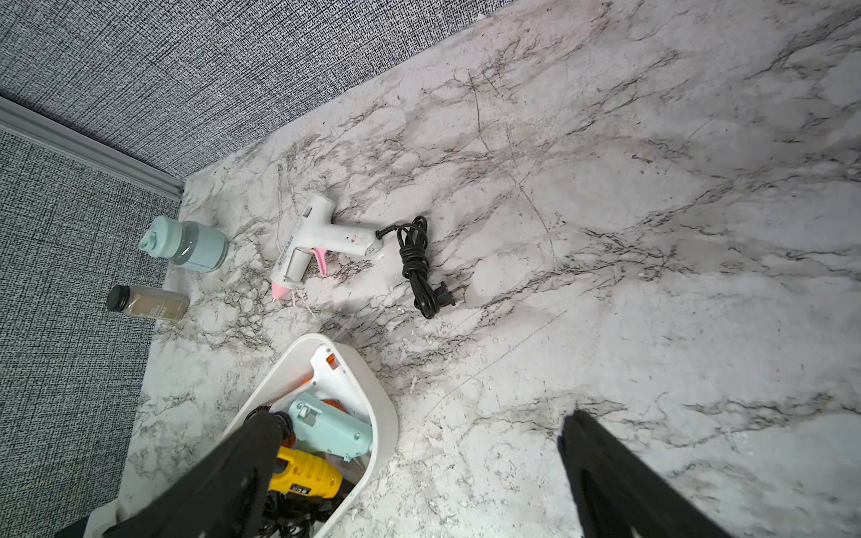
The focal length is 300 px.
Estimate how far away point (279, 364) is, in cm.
35.6
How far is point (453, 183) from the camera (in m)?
0.391
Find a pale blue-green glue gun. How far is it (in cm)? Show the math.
Location: (325, 426)
Edges: (318, 451), (339, 410)
Size in the image = sqrt((339 - 318)^2 + (451 - 410)^2) = 46 px
Physical size ≈ 4.8 cm
Depth = focal length * physical size / size in the image = 300 * 4.8 / 46 = 31.3 cm
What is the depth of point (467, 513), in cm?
28.6
